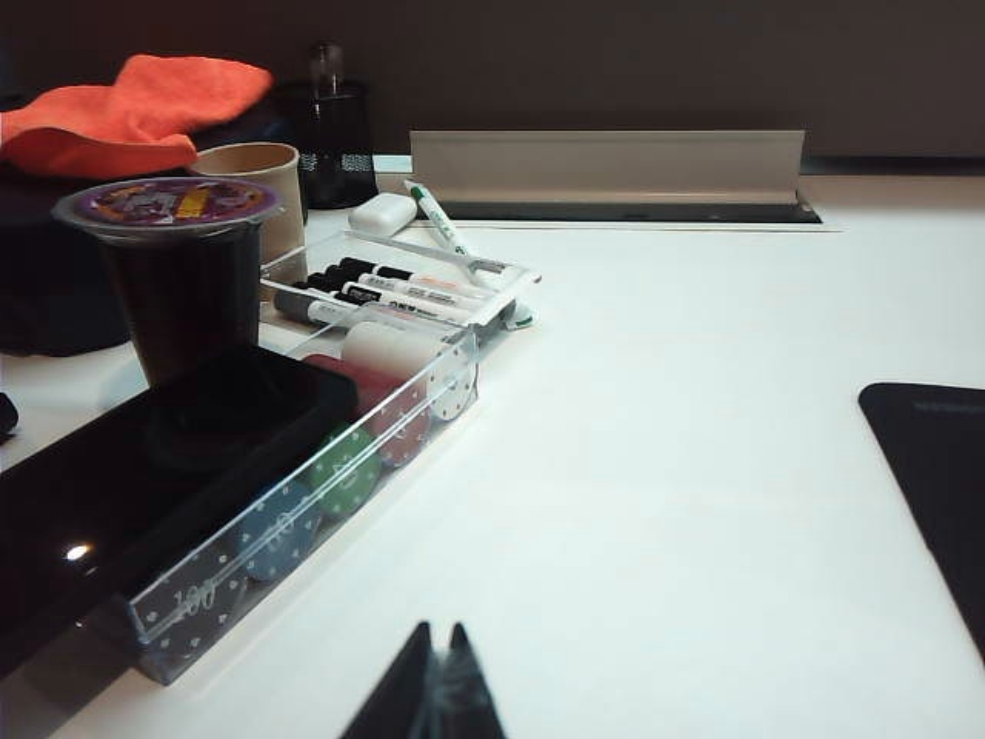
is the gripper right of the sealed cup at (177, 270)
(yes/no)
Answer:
Yes.
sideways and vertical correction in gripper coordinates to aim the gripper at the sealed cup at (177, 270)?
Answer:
Left 5.1 inches / down 1.0 inches.
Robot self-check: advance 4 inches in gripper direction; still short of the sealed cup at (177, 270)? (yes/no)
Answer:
Yes.
